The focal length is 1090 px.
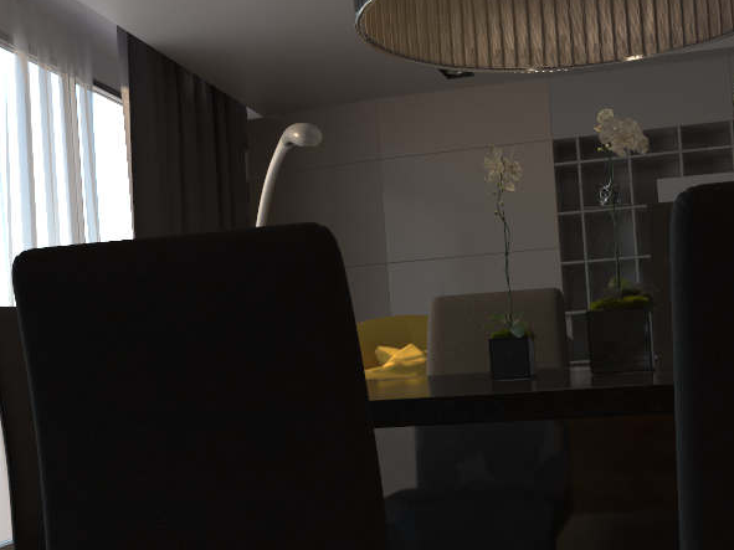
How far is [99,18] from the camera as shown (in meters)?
6.00

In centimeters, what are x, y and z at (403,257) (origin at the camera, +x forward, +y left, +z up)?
(727, -24, 11)

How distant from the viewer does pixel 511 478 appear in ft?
6.34

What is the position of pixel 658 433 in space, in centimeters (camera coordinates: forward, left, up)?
(186, -51, -28)

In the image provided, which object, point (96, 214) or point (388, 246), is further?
point (388, 246)

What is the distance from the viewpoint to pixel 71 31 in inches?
241

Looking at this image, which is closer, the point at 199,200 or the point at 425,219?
the point at 199,200

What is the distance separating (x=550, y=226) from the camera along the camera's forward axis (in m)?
6.99

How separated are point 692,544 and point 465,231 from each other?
616 centimetres

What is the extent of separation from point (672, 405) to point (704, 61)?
5806mm

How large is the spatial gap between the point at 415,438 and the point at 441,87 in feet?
17.7

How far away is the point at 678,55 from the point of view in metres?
6.64

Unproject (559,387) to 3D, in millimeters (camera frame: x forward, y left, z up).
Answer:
(1508, -269, -158)

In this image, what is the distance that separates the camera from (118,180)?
6775mm

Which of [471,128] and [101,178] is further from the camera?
[471,128]

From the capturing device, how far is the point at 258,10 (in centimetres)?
539

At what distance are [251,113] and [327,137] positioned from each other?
2.62 ft

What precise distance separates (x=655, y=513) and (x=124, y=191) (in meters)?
5.45

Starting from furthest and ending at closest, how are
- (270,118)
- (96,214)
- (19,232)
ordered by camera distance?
(270,118)
(96,214)
(19,232)

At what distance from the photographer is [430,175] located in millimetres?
7243

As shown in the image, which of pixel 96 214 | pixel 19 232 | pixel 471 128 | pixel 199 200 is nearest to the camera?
pixel 19 232

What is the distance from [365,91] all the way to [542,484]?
216 inches

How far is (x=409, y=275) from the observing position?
23.8ft
